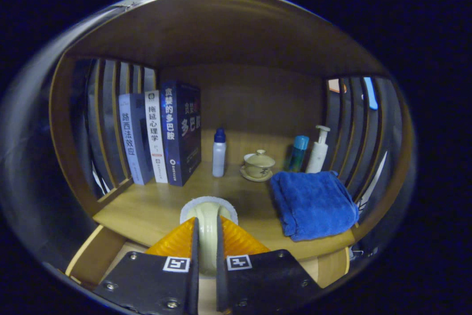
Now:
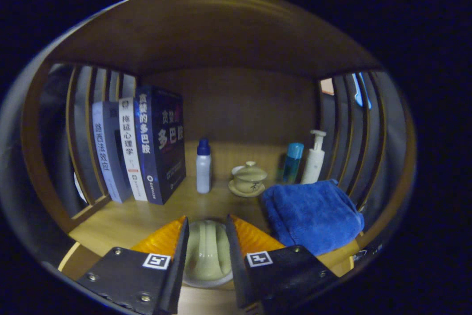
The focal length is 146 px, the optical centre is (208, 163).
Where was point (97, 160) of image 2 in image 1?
[123, 146]
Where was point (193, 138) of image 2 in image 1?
[209, 126]
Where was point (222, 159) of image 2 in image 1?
[235, 146]
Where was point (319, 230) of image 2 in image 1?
[317, 213]
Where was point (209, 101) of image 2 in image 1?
[225, 94]
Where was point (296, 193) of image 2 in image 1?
[299, 180]
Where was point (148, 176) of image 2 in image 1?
[171, 160]
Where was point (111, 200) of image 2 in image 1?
[134, 183]
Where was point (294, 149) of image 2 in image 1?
[300, 141]
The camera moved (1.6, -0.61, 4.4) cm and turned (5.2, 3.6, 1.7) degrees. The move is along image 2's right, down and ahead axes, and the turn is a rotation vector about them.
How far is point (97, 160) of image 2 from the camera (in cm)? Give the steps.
In image 1: (123, 146)
Lens distortion: too large to triangulate
Estimated depth ≈ 24.8 cm
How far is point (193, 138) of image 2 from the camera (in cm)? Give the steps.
In image 1: (209, 126)
Lens distortion: too large to triangulate
Estimated depth ≈ 40.4 cm
